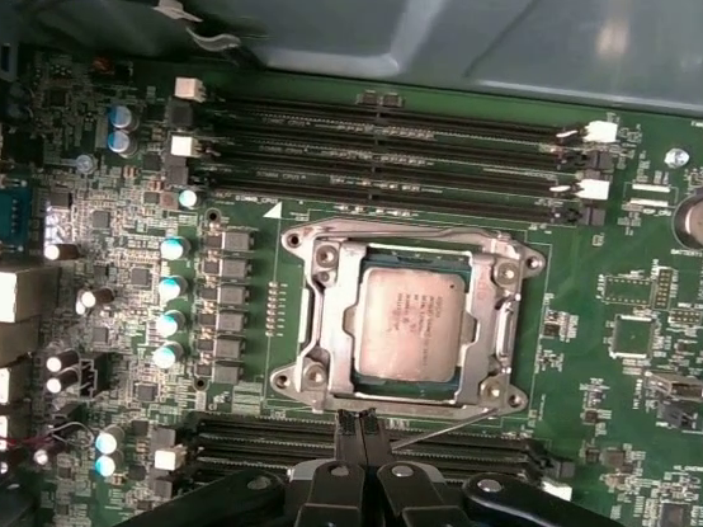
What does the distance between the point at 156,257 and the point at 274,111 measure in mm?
73

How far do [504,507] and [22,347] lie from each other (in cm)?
17.6

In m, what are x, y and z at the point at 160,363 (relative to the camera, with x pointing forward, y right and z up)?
(0.190, -0.073, -0.039)

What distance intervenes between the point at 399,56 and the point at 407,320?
0.096 m

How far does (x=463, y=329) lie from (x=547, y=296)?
0.125ft

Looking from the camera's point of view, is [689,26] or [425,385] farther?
[425,385]

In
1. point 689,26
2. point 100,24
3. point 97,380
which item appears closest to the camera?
point 689,26

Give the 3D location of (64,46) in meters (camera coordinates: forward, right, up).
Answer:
(0.156, -0.092, 0.069)

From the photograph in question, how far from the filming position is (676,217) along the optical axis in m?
0.204

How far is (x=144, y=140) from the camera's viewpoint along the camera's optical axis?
0.629 ft

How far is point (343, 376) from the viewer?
7.68 inches

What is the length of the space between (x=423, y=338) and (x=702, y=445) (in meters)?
0.130

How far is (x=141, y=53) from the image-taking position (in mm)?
189

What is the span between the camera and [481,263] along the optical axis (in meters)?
0.194

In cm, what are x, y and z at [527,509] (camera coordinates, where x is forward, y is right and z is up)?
(9.6, 3.4, -4.7)

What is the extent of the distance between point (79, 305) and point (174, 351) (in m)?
0.040

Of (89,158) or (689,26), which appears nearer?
(689,26)

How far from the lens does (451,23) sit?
0.457 feet

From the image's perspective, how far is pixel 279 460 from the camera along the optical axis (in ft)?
0.649

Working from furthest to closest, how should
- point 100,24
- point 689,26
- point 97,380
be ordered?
point 97,380 → point 100,24 → point 689,26

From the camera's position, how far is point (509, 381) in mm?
206

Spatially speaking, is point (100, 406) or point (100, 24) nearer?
point (100, 24)

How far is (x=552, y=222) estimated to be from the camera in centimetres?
20.0
